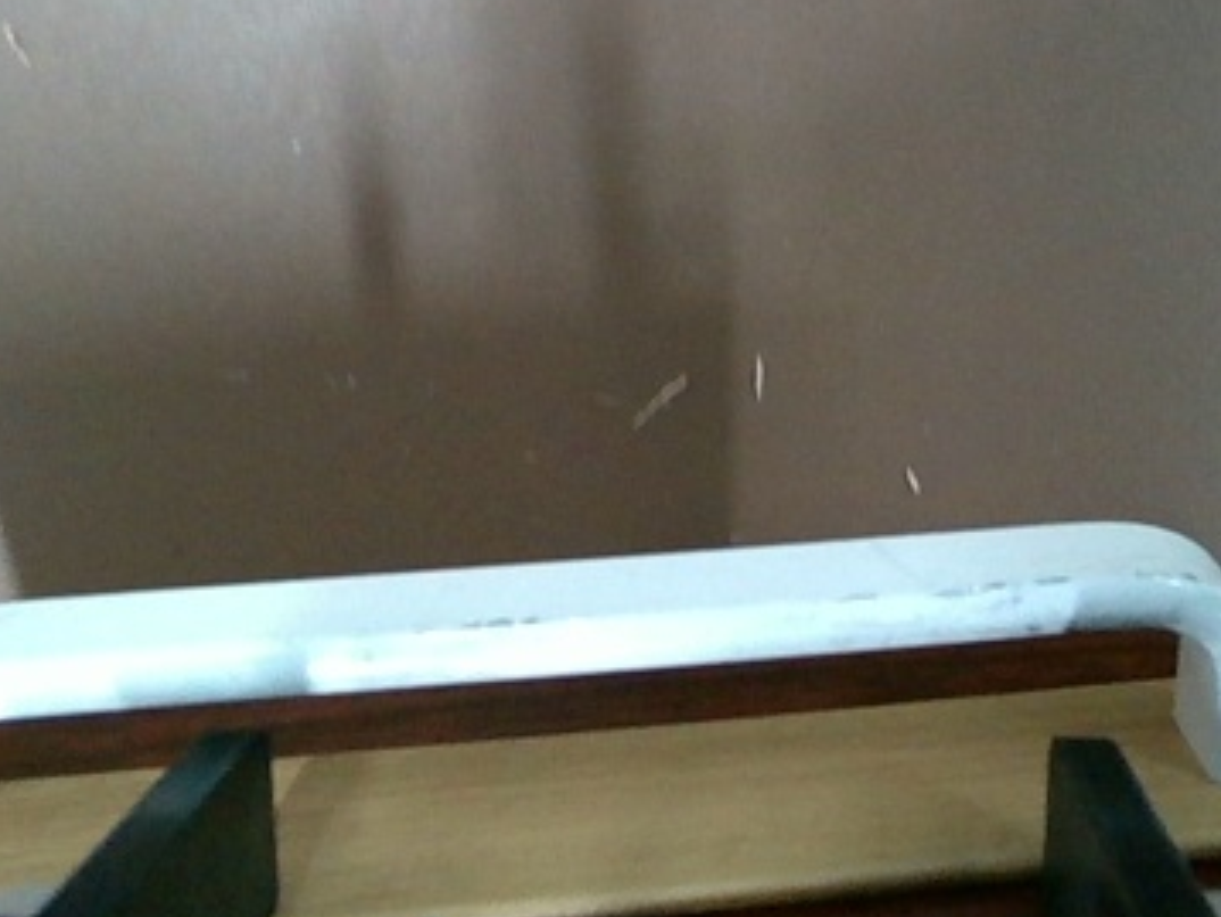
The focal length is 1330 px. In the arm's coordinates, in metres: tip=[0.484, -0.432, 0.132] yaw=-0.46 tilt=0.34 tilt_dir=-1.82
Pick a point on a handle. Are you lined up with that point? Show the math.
Handle: at (479, 625)
Spot straight below the gripper: (660, 773)
Gap right in the image ≈ -0.020 m
Gap up in the image ≈ 0.027 m
Image right, in the arm's axes = (cos(yaw), sin(yaw)) = (cos(-0.46), sin(-0.46)) = (0.896, -0.444)
Image up, in the arm's axes = (-sin(yaw), cos(yaw)) = (0.444, 0.896)
Move = gap right × image right + gap up × image up = -0.020 × (0.896, -0.444) + 0.027 × (0.444, 0.896) = (-0.006, 0.033) m
New position = tip + move = (0.484, -0.432) + (-0.006, 0.033) = (0.478, -0.399) m
Distance to move = √((-0.006)² + 0.033²) = 0.034 m
Lined up (within 0.02 m)? 0.034 ≥ 0.02, so no
